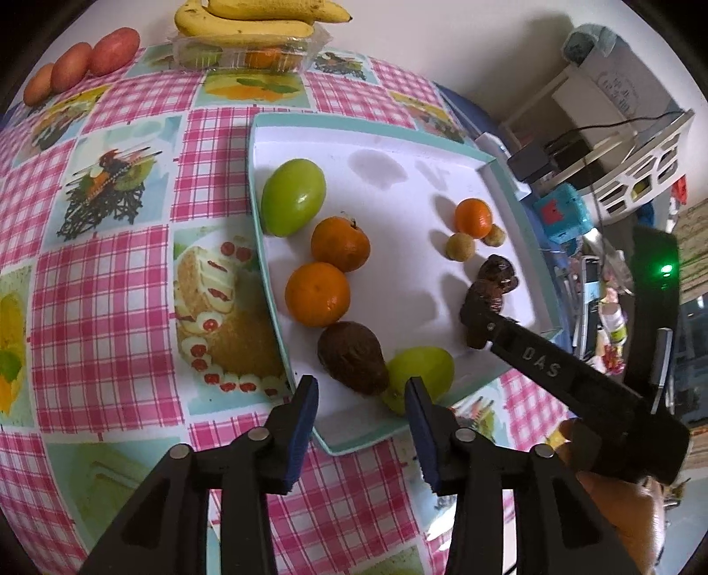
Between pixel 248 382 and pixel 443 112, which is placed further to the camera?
pixel 443 112

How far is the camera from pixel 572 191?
303 mm

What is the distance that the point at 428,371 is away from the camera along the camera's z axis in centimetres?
14.9

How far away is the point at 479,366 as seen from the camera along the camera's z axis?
21.1 centimetres

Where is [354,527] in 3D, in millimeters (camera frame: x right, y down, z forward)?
(-2, 140, 135)

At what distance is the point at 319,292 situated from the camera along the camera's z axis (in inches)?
5.40

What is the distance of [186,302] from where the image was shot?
136 millimetres

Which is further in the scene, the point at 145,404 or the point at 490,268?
the point at 490,268

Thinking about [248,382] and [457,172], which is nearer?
[248,382]

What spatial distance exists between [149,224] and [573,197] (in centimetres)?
52.0

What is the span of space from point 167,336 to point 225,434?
0.209 feet

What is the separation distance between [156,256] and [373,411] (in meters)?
0.168

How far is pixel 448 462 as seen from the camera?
6.2 cm

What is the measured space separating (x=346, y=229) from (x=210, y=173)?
0.115 m

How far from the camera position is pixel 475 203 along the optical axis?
0.712 ft

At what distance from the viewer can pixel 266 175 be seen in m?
0.172

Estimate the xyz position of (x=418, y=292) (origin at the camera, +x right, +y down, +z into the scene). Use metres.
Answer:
(0.045, -0.014, 0.201)

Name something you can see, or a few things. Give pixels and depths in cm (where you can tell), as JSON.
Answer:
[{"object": "tray", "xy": [398, 145], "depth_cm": 23.0}, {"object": "tabletop", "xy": [110, 274]}, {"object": "dark wrinkled fruit", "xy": [352, 356], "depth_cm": 13.7}]
